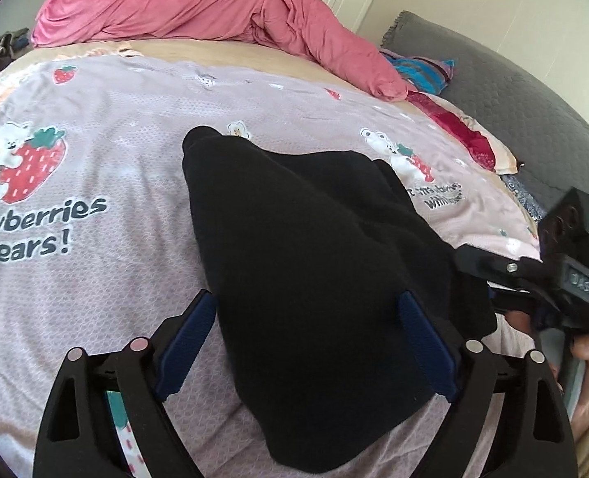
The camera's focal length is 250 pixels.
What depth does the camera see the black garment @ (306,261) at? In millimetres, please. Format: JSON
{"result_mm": 126}
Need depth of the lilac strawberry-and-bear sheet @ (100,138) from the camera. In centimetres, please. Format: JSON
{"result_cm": 19.6}
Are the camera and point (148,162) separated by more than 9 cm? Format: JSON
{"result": true}
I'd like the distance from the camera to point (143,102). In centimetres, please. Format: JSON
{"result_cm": 25.4}
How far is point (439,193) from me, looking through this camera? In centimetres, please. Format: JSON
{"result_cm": 37.9}
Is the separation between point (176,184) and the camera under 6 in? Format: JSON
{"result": false}
